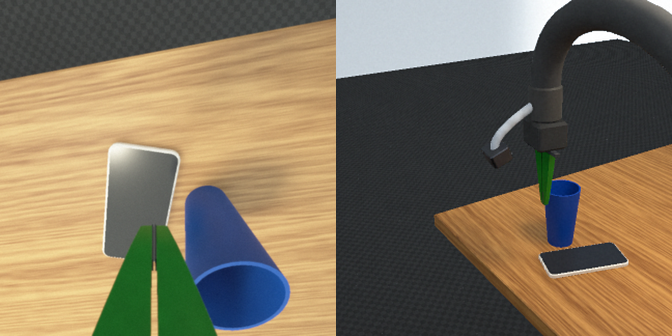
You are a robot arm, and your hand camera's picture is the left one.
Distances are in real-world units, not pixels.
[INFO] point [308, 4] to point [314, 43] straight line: 852 mm
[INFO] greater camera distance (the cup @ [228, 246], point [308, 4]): point [308, 4]
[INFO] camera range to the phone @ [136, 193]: 239 mm
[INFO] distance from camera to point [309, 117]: 219 mm
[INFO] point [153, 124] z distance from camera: 217 mm
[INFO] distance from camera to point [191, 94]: 207 mm
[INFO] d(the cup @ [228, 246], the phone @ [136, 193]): 117 mm
